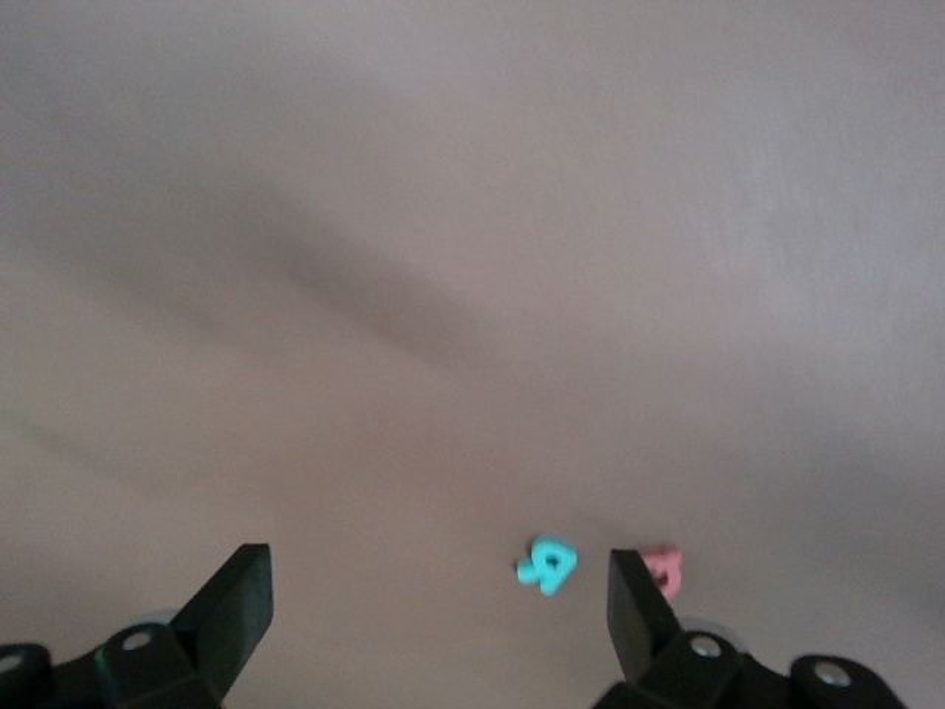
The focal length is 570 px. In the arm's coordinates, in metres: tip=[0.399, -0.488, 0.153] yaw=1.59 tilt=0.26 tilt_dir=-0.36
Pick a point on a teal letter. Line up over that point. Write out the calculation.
Teal letter: at (548, 563)
Spot straight below the gripper: (485, 380)
Error right in the image ≈ 0.036 m
Error up in the image ≈ -0.118 m
Image right, in the arm's axes = (cos(yaw), sin(yaw)) = (cos(1.59), sin(1.59)) = (-0.019, 1.000)
Image up, in the arm's axes = (-sin(yaw), cos(yaw)) = (-1.000, -0.019)
Move = error right × image right + error up × image up = 0.036 × (-0.019, 1.000) + (-0.118) × (-1.000, -0.019) = (0.117, 0.038) m
New position = tip + move = (0.399, -0.488) + (0.117, 0.038) = (0.516, -0.450) m
Length of the move = √(0.117² + 0.038²) = 0.123 m
Lined up before the move (within 0.02 m)? 0.123 ≥ 0.02, so no
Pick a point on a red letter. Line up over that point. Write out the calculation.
Red letter: at (663, 566)
Spot straight below the gripper: (485, 380)
Error right in the image ≈ 0.103 m
Error up in the image ≈ -0.114 m
Image right, in the arm's axes = (cos(yaw), sin(yaw)) = (cos(1.59), sin(1.59)) = (-0.019, 1.000)
Image up, in the arm's axes = (-sin(yaw), cos(yaw)) = (-1.000, -0.019)
Move = error right × image right + error up × image up = 0.103 × (-0.019, 1.000) + (-0.114) × (-1.000, -0.019) = (0.112, 0.105) m
New position = tip + move = (0.399, -0.488) + (0.112, 0.105) = (0.511, -0.383) m
Length of the move = √(0.112² + 0.105²) = 0.154 m
Lined up before the move (within 0.02 m)? 0.154 ≥ 0.02, so no
